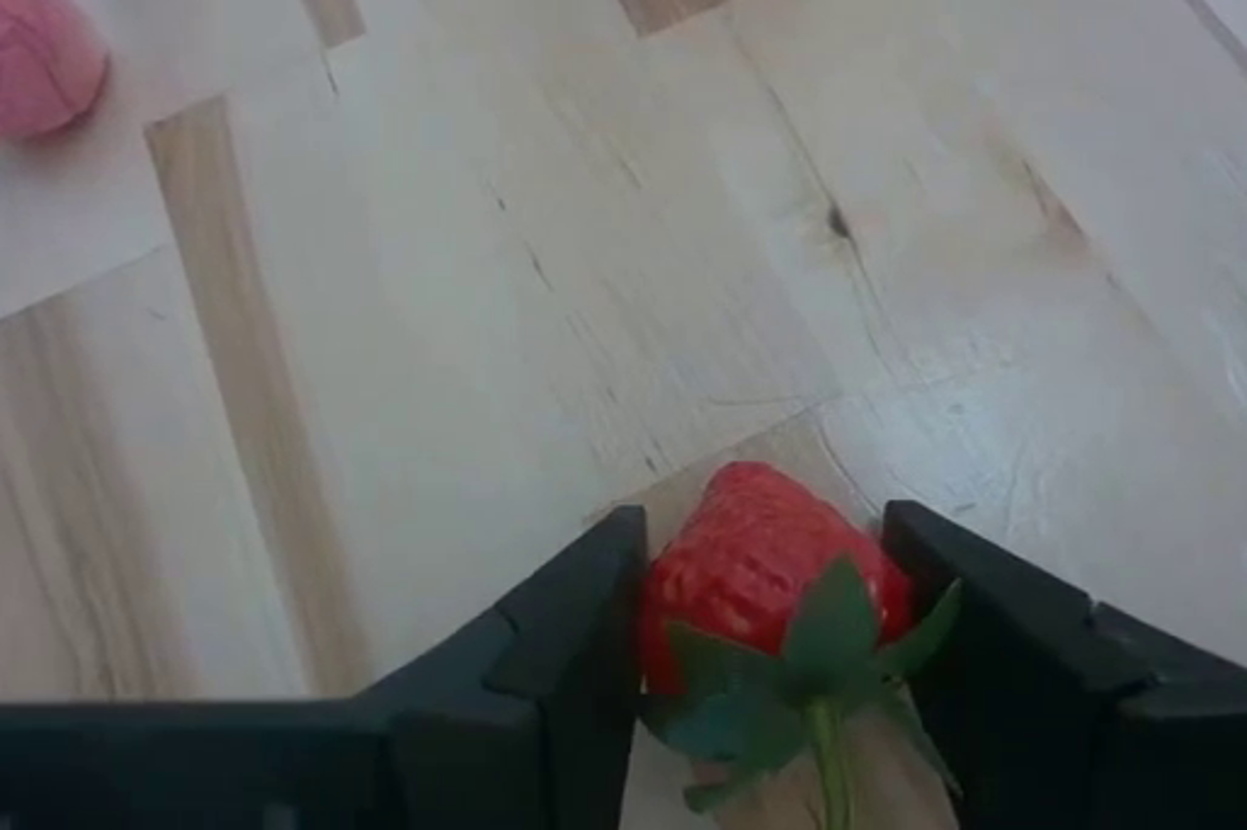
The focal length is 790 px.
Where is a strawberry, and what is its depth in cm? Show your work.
Position in the image: (777, 639)
Edge pixels: (638, 642), (934, 650)
Size in pixels = √((934 - 638)² + (650 - 642)²) = 296 px
Actual size ≈ 3.3 cm
Depth = focal length · actual size / size in pixels = 790 · 3.3 / 296 = 8.8 cm
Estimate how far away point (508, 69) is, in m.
0.139
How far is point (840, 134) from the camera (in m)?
0.132
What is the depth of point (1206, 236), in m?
0.123
